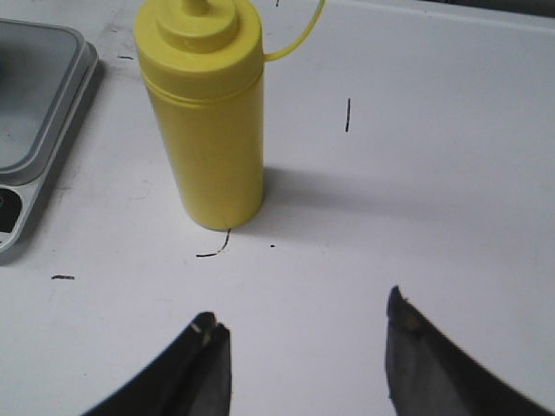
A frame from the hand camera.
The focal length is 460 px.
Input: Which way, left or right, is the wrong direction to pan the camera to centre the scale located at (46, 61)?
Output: right
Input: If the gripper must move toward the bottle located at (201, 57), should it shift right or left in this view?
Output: left
